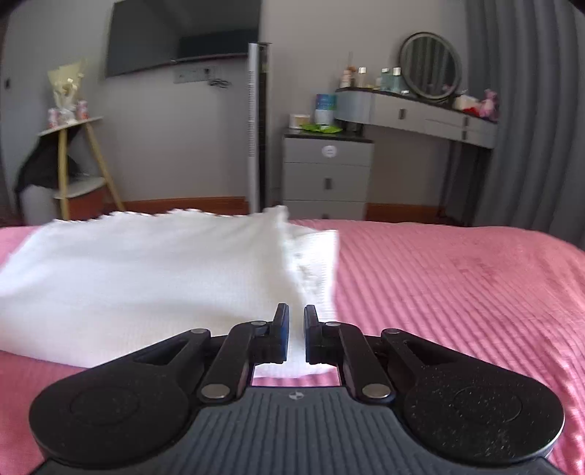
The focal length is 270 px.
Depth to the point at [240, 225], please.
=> Approx. 32.0 centimeters
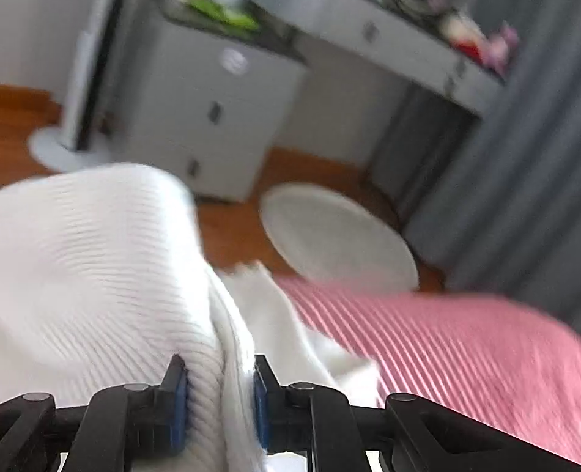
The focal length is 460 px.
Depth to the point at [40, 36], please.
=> Approx. 126.5 centimeters
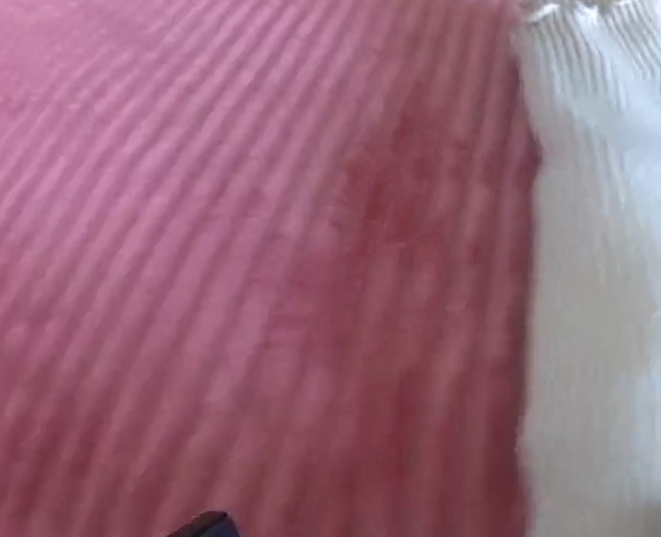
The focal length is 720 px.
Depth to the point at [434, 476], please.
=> Approx. 19.0 centimeters
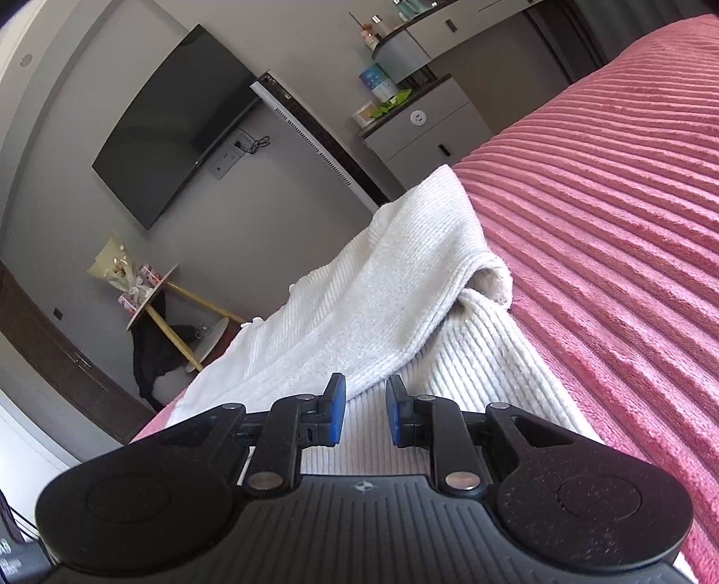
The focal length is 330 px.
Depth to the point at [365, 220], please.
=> Approx. 169.8 centimeters
